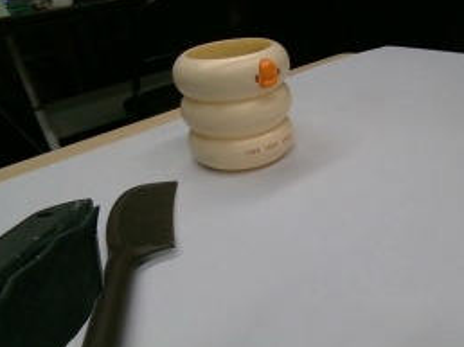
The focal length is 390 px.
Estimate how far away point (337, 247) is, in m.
0.258
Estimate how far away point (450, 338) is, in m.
0.192
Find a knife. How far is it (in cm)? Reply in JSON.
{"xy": [139, 222], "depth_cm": 29.5}
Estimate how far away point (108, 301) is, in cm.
21.5
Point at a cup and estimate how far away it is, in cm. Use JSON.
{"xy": [229, 72], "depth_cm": 30.7}
